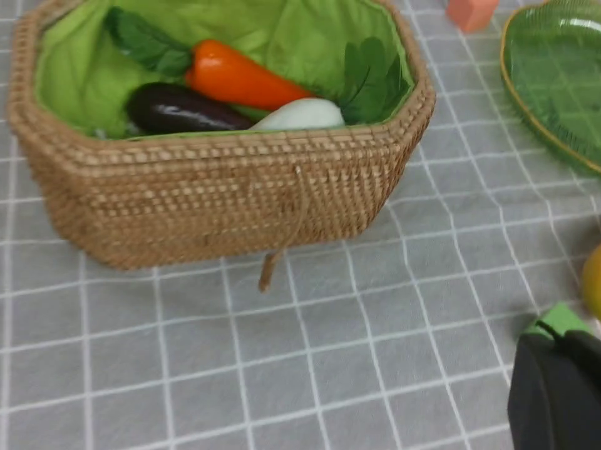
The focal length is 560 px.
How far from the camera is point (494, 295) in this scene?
456mm

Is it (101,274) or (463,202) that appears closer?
(101,274)

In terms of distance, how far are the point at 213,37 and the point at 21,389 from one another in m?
0.283

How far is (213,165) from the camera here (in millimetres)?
343

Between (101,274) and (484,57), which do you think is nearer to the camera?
(101,274)

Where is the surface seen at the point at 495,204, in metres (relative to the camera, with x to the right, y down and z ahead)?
(0.178, -0.019, 0.508)

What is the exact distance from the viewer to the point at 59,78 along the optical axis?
383 millimetres

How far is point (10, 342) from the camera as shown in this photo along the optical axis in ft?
1.270

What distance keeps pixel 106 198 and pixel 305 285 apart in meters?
0.163

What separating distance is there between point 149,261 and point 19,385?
0.113m

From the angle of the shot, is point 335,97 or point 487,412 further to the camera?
point 335,97

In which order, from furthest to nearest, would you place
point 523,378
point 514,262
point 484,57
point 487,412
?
1. point 484,57
2. point 514,262
3. point 487,412
4. point 523,378

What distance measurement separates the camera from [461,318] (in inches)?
17.37

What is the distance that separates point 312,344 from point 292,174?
13.0cm

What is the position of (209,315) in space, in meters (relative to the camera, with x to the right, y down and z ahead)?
(-0.066, 0.066, 0.415)

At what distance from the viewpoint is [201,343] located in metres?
0.403

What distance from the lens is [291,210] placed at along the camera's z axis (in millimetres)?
405

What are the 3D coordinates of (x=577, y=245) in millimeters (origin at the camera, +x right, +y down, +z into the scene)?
(250, 18, 498)

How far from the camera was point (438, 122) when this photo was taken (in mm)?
554

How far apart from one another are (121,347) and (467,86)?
1.390 ft

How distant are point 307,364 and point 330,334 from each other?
0.096 feet

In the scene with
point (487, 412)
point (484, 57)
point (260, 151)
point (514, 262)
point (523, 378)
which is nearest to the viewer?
point (523, 378)

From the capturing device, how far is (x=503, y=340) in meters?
0.436
